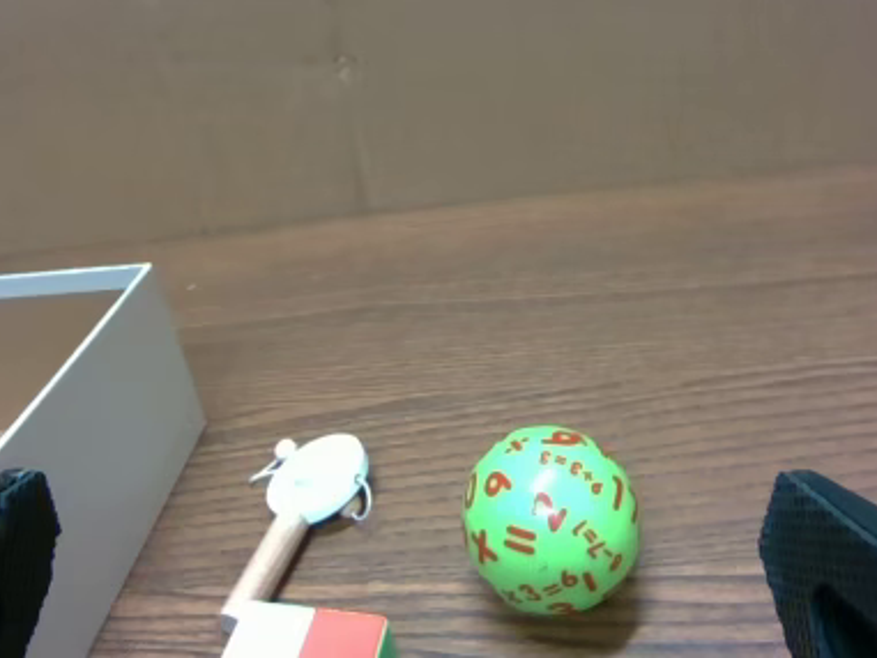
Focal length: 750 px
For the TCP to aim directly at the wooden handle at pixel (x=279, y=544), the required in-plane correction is 52 millimetres left and 178 millimetres down.
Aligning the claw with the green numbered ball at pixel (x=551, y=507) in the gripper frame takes 51 millimetres right and 117 millimetres down.
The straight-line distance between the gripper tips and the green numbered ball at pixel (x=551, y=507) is 176 millimetres.
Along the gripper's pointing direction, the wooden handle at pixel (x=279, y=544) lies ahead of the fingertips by 163 millimetres.
